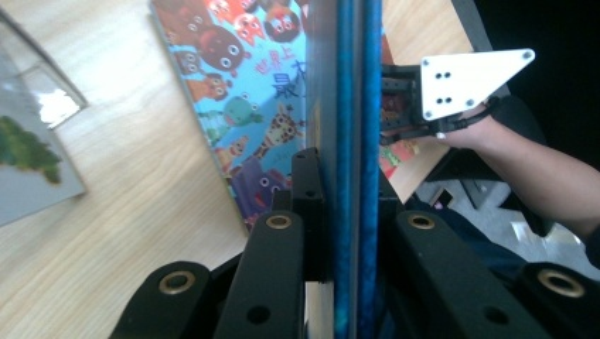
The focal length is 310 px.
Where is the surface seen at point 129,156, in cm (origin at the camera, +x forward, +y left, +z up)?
(28.9, 16.1, 1.3)

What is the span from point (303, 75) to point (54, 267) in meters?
0.302

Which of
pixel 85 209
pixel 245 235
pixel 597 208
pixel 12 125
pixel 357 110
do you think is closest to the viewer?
pixel 357 110

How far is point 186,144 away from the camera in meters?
0.312

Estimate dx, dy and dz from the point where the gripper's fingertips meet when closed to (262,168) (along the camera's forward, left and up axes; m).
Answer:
(0.216, 0.050, 0.003)

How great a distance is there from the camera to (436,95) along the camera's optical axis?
0.893 feet

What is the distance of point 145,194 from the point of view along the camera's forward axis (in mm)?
296

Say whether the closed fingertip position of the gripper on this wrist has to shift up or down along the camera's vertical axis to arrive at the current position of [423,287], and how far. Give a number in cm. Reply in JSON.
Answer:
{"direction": "down", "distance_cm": 2.1}

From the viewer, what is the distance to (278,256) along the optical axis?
6.3 cm

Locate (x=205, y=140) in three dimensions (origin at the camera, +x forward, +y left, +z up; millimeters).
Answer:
(321, 98, 31)

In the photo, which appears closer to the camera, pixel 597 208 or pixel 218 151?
pixel 218 151

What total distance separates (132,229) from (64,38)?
0.179 meters

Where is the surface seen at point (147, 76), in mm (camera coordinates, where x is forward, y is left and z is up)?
(295, 147, 90)

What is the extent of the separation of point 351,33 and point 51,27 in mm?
311

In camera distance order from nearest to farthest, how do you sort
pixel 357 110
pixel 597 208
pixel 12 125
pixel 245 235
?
pixel 357 110 → pixel 12 125 → pixel 245 235 → pixel 597 208

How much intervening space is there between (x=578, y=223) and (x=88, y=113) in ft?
1.928

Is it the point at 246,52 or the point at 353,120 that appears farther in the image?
the point at 246,52

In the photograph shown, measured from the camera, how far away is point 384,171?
0.405 meters

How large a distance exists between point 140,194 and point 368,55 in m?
0.289

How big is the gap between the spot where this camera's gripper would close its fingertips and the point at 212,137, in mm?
217

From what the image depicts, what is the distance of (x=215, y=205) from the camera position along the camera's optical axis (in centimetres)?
32.7

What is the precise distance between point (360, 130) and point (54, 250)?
0.311 meters

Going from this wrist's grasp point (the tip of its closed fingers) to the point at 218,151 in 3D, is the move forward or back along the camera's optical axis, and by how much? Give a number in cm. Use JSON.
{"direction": "forward", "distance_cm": 19.5}

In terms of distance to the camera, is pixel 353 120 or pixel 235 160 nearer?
pixel 353 120

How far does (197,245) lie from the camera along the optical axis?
0.319 m

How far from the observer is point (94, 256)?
0.278 m

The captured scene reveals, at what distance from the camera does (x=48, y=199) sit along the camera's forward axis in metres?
0.210
